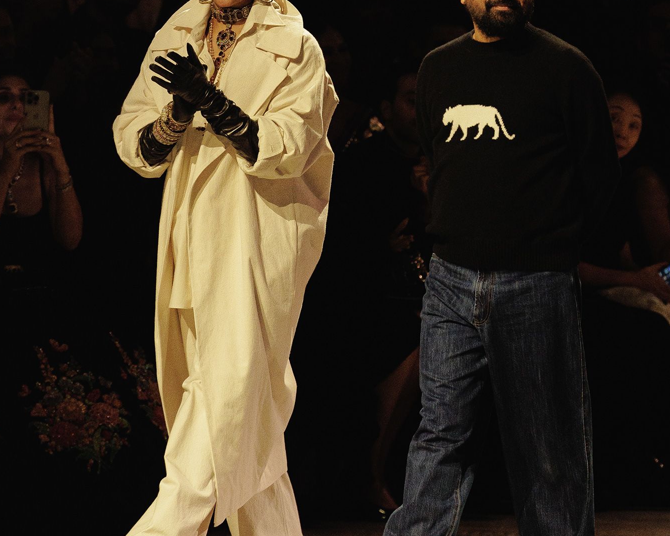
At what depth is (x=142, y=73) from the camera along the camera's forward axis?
930cm

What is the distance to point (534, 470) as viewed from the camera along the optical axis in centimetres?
846

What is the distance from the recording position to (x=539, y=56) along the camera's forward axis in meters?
8.43

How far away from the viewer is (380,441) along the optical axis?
12.1 metres

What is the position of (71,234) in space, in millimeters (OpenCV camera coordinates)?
(-990, -127, 11980)

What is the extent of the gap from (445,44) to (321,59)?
0.52 meters

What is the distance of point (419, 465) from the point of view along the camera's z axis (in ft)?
27.4

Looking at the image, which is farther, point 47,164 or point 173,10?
point 173,10

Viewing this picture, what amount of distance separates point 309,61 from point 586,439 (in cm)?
141

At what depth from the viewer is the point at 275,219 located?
29.6 feet

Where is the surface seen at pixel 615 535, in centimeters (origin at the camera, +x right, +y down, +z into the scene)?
(101, 96, 1142)

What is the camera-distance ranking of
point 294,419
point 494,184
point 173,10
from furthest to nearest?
point 173,10 → point 294,419 → point 494,184

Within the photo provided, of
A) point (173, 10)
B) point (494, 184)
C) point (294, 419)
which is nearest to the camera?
point (494, 184)

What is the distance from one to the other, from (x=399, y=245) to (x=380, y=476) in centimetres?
94

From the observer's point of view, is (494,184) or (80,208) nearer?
(494,184)

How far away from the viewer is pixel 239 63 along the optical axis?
901 cm

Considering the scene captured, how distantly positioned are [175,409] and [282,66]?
3.44ft

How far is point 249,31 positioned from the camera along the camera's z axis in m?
9.06

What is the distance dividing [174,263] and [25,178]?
9.74ft

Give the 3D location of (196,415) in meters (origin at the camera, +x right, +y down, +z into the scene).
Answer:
(-0.38, 0.41, 8.81)

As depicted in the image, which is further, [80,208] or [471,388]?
[80,208]

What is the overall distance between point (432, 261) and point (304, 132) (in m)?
0.51

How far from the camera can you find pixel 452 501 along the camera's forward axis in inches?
329
